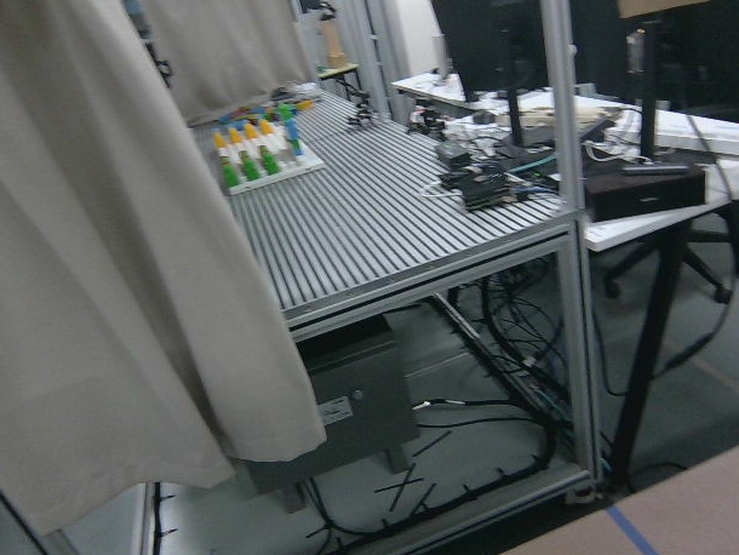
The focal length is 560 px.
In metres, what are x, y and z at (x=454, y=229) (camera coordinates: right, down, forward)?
(0.168, -0.094, 1.103)

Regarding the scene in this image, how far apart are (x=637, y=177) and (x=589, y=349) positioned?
37.8 centimetres

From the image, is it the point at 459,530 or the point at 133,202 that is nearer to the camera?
the point at 133,202

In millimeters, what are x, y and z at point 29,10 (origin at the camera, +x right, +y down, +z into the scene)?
(-343, -270, 565)

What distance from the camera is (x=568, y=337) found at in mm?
1217

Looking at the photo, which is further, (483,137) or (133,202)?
(483,137)

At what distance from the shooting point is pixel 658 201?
3.764 feet

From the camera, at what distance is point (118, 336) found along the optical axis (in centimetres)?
68.6

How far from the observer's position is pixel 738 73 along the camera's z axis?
1.200 m

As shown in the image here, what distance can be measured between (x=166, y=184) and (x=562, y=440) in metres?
1.253

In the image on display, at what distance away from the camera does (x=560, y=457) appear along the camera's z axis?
1.471 m

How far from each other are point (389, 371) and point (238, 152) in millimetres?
1011

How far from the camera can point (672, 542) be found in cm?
44.4

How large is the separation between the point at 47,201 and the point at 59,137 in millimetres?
71

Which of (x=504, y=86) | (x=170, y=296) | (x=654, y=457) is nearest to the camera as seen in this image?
(x=170, y=296)

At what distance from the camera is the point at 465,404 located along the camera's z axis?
5.690 feet

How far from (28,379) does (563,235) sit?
35.91 inches

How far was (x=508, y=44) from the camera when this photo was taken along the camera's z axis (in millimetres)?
1647

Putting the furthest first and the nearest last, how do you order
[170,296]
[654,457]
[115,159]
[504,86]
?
[504,86]
[654,457]
[170,296]
[115,159]

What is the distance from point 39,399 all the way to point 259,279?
0.317 m

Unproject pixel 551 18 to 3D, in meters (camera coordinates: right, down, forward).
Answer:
(0.304, -0.431, 0.932)

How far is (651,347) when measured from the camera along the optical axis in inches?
52.95
